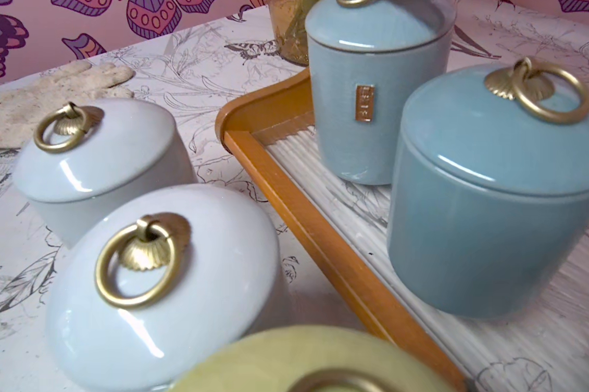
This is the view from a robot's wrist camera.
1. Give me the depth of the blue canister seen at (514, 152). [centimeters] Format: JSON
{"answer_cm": 10.9}
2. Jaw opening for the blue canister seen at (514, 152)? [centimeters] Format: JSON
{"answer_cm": 7.2}
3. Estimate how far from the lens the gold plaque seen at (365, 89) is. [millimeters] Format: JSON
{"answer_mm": 181}
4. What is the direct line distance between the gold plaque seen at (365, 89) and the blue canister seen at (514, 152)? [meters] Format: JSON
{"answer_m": 0.091}
